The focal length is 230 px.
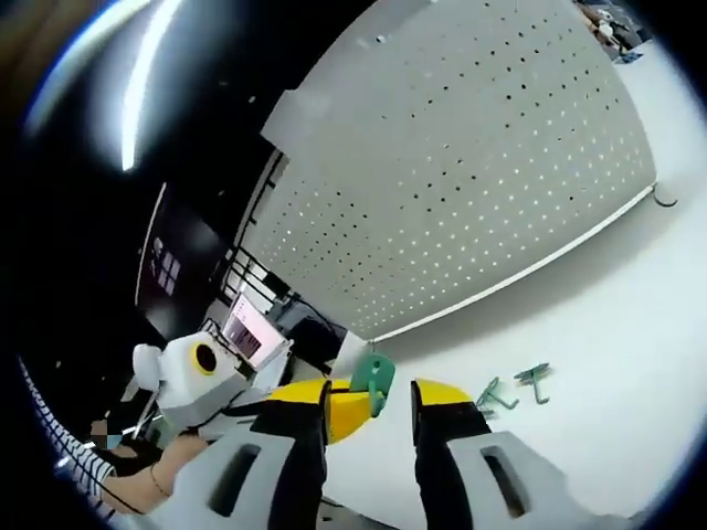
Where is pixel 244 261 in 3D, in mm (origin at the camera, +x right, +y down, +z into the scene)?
(-3149, -245, 5388)

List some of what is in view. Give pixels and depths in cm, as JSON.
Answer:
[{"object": "mounting plate", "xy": [464, 166], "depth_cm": 24.3}]

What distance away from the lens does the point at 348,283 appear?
0.439 meters

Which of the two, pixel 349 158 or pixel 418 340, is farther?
pixel 418 340

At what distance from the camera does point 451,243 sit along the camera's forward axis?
320 millimetres

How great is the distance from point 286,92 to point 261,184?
188.0 cm

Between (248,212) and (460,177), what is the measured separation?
4683 mm

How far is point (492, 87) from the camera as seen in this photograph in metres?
0.169

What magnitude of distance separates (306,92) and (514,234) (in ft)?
9.680

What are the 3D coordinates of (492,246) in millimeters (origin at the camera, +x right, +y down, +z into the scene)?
(178, -34, 301)

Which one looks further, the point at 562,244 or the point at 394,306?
the point at 394,306

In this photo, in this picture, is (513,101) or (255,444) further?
(513,101)

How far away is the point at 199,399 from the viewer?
0.110m

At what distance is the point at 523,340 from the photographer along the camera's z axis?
0.799ft

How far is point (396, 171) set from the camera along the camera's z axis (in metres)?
0.276

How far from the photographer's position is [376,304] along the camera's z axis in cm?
45.5

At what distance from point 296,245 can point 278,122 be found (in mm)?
2877

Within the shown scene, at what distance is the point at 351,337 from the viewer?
674mm
